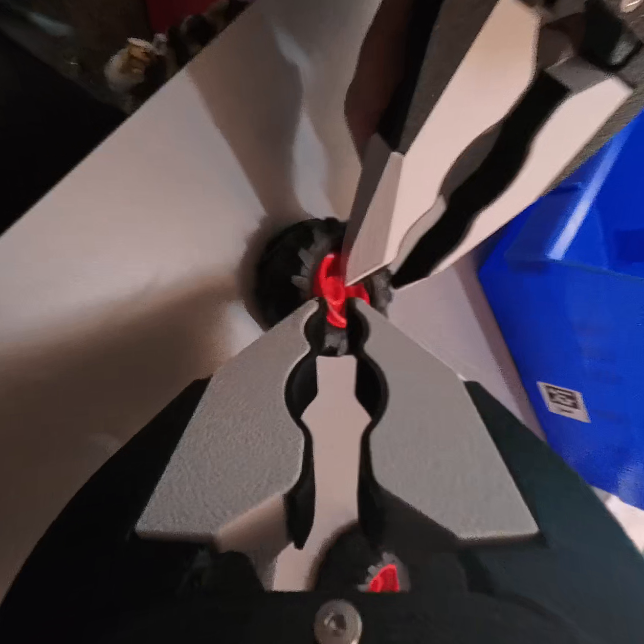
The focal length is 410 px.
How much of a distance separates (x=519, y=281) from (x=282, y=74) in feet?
0.56

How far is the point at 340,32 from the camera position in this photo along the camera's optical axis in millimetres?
183

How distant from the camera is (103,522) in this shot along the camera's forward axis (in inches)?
2.56

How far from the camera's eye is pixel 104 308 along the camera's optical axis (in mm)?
135

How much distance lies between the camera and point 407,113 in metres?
0.11

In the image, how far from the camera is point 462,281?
0.849 ft

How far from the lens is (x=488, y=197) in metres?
0.15

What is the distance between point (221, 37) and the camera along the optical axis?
0.15 m

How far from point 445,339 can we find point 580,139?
13.9cm

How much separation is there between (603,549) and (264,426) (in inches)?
2.35

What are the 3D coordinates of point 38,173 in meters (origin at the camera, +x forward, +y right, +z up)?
(0.180, -0.118, 0.062)

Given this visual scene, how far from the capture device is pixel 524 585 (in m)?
0.06

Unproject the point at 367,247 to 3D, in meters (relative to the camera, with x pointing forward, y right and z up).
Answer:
(0.147, 0.017, 0.026)

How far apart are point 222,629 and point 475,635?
30 mm

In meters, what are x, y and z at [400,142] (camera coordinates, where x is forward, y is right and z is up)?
(0.113, 0.022, 0.048)

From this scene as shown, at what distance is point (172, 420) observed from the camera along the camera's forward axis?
0.08m
